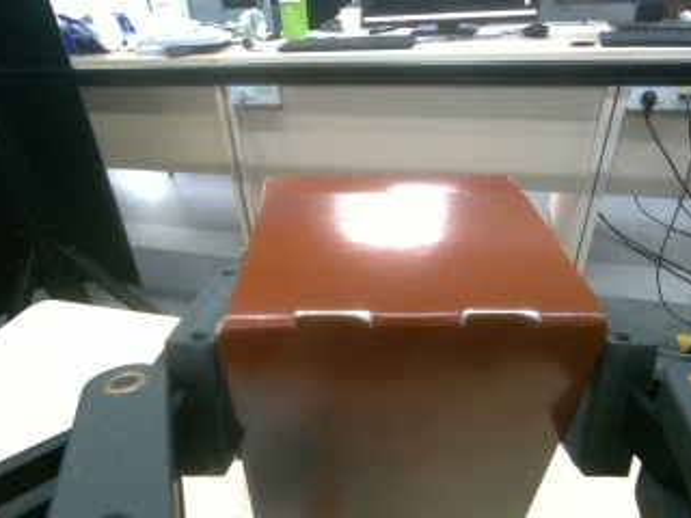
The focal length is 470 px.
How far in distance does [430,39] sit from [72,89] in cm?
108.3

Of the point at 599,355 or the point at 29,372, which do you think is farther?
the point at 29,372

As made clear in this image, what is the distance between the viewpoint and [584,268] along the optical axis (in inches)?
66.23

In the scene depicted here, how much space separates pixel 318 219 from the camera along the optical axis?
0.299 feet

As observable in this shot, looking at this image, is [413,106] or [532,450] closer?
[532,450]

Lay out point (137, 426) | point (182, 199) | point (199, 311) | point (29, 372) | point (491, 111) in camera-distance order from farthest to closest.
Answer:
1. point (182, 199)
2. point (491, 111)
3. point (29, 372)
4. point (199, 311)
5. point (137, 426)

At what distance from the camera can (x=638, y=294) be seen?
60.73 inches

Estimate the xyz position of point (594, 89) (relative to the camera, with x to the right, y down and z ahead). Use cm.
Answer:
(69.4, -47.2, 130.3)

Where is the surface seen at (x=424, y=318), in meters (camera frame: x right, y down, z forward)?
(0.011, 0.009, 0.067)

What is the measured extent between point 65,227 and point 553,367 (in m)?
1.579

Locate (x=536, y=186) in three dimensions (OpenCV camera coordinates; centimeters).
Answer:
(61.0, -23.1, 150.0)

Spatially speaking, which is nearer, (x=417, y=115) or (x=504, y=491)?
(x=504, y=491)

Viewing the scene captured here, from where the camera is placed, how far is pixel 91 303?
60.72 inches

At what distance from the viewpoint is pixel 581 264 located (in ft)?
5.208

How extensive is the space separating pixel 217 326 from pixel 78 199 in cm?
146.2

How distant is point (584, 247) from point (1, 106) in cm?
174.4

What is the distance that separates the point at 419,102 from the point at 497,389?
1466 mm

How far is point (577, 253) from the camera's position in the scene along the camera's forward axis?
5.144 ft

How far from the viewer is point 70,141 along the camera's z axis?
122.2cm

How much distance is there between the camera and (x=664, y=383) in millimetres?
66

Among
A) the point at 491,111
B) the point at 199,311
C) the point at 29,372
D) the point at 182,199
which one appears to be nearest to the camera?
the point at 199,311

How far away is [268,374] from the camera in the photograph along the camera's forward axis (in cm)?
7.1
